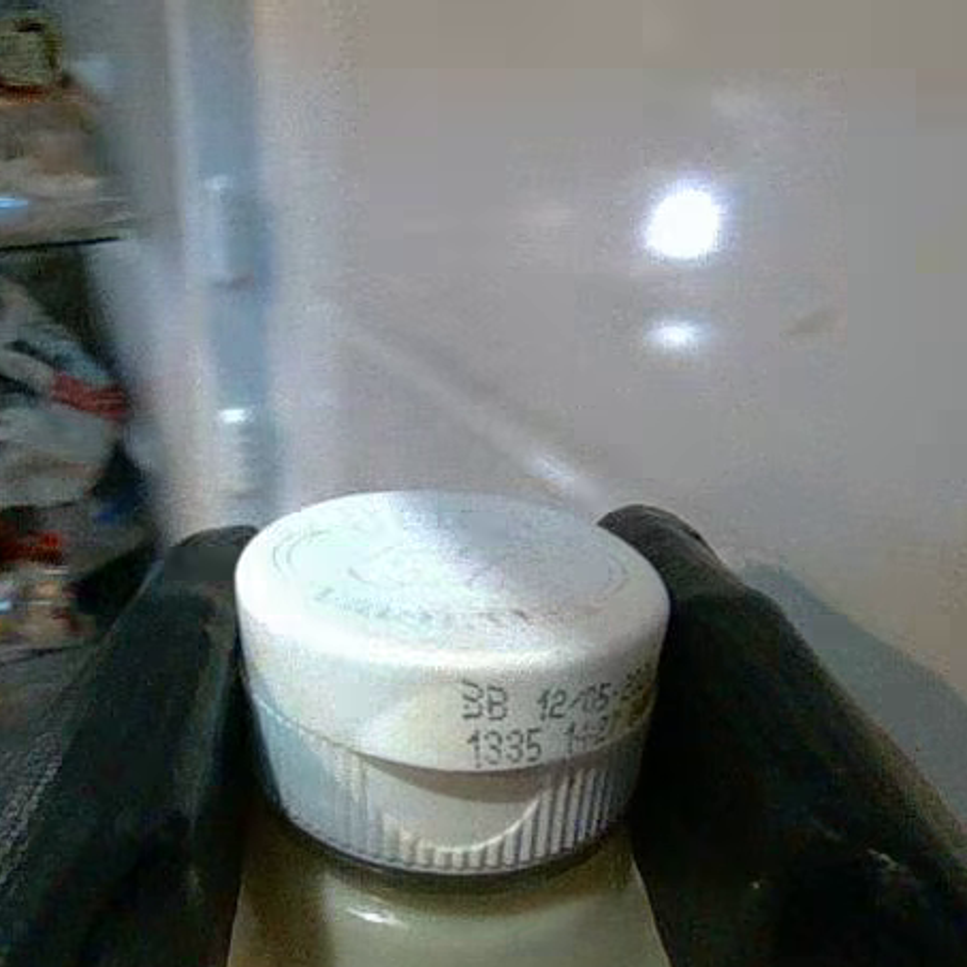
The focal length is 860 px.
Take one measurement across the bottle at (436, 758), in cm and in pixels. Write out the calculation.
Physical size ≈ 3.0 cm
Edges: (261, 758), (639, 758)
Apparent size = 639 - 261 = 378 px
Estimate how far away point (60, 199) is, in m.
0.420
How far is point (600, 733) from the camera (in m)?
0.062
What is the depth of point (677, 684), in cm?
6.9
